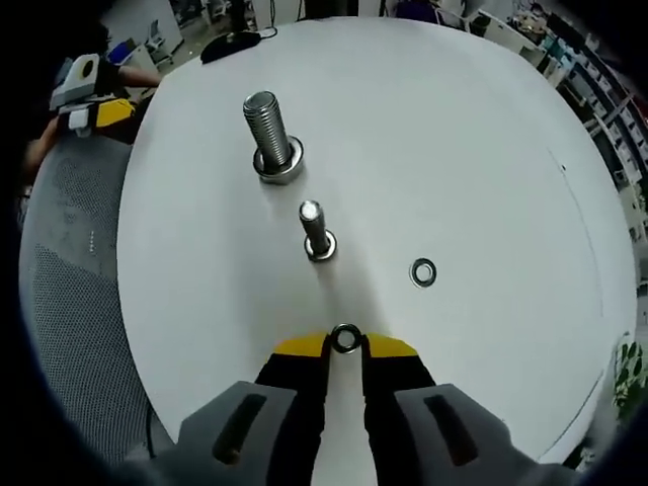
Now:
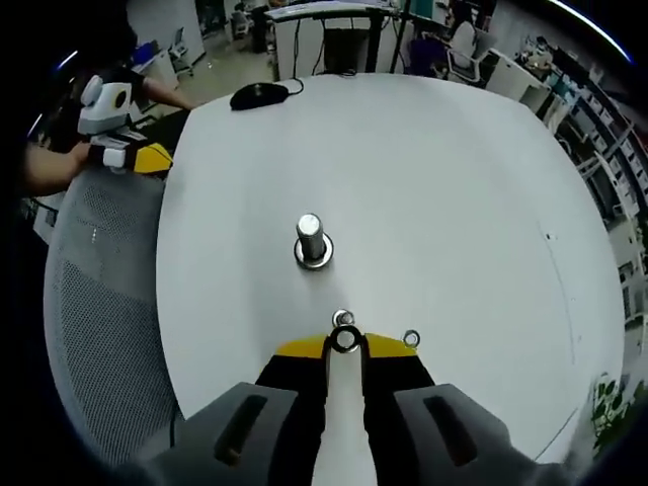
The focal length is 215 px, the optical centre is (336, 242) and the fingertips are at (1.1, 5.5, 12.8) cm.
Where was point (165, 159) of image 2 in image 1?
[127, 108]
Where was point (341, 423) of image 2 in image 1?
[342, 421]
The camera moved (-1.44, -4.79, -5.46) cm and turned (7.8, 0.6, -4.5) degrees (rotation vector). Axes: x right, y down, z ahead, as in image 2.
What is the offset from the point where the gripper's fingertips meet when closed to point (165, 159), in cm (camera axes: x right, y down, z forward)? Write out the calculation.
Match in image 1: (127, 108)
Lens distortion: too large to triangulate
Depth by eye ≈ 17.3 cm
Right of the camera ≈ -19.5 cm
Down from the camera ≈ -9.5 cm
Offset = (right, down, depth) − fingertips = (-19.5, -9.5, 17.3) − (1.1, 5.5, 12.8) = (-20.6, -15.0, 4.5) cm
If I closed now, would that point be between the fingertips? no
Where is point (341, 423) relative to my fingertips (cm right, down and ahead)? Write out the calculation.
Match in image 1: (342, 421)
Lens distortion: too large to triangulate
Depth by eye ≈ 14.6 cm
Right of the camera ≈ 0.5 cm
Down from the camera ≈ 16.9 cm
Offset = (right, down, depth) − fingertips = (0.5, 16.9, 14.6) − (1.1, 5.5, 12.8) = (-0.6, 11.4, 1.8) cm
If I closed now, would that point be between the fingertips? no
